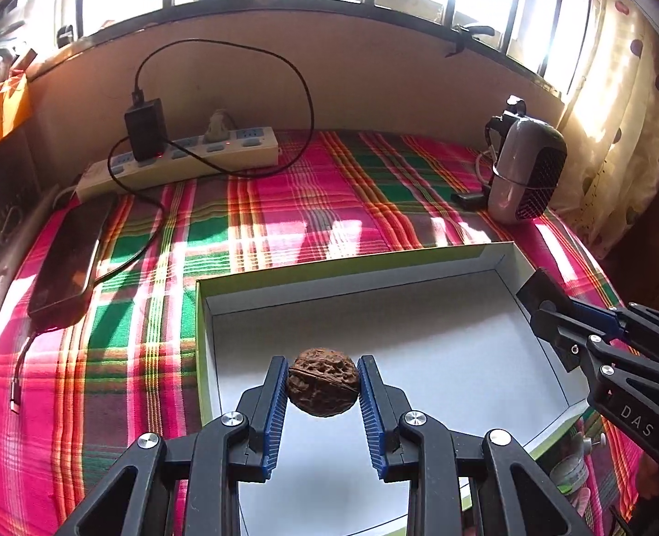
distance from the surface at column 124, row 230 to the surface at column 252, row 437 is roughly two hundred forty-five millimetres
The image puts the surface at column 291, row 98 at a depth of three hundred sixty millimetres.
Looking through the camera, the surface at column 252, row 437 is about sixty-eight millimetres away.
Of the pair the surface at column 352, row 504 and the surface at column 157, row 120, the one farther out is the surface at column 157, row 120.
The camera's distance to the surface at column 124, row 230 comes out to two hundred eighteen millimetres.
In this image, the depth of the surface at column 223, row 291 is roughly one hundred fifty-four millimetres.
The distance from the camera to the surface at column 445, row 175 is three hundred fifty-six millimetres.
